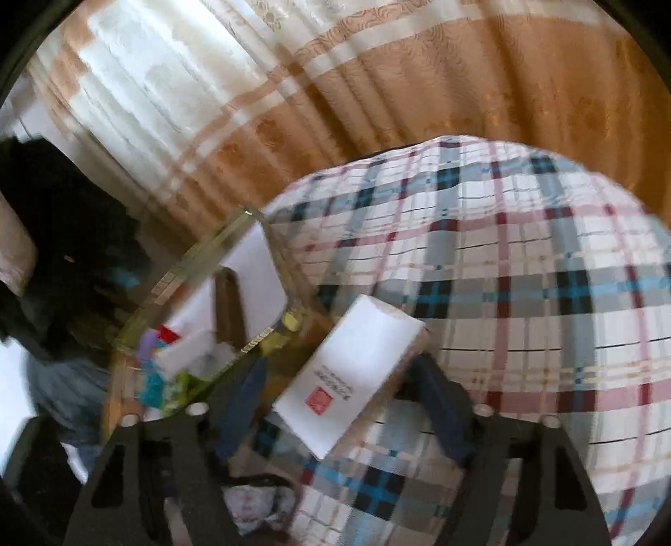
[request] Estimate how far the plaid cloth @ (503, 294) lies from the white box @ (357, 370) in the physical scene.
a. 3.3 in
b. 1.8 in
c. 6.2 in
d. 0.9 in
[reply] a
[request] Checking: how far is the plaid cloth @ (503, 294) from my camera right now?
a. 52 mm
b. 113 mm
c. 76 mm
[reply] b
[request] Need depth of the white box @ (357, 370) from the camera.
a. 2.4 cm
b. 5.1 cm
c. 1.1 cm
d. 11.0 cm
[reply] d
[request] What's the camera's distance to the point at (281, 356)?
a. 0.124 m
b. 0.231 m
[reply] a
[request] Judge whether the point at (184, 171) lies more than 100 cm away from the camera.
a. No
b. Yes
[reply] a
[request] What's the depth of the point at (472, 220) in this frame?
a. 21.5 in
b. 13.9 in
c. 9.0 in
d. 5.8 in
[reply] d
